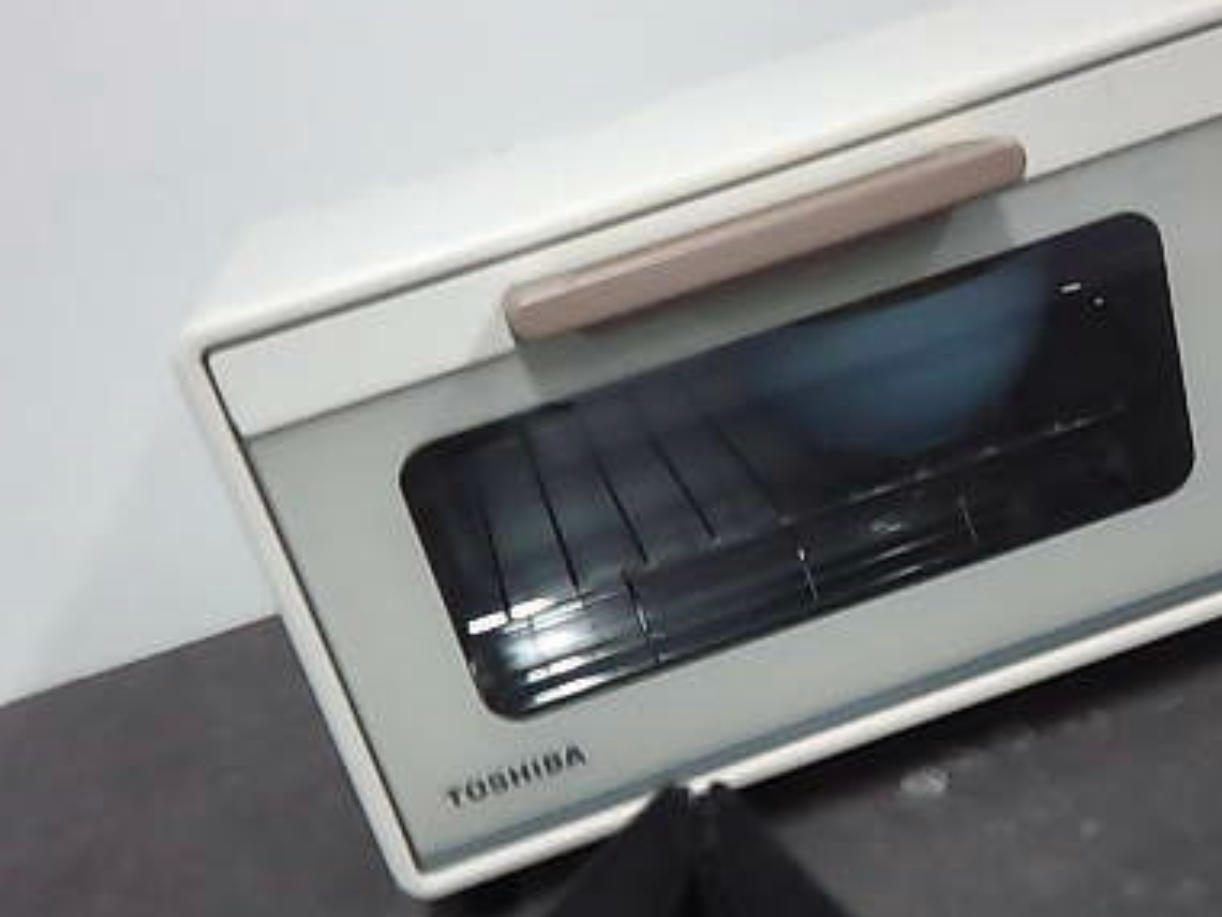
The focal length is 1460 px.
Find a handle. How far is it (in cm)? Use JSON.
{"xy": [574, 300], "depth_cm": 35.5}
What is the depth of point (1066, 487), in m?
0.429
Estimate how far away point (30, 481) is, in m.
0.703
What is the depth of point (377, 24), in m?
0.670
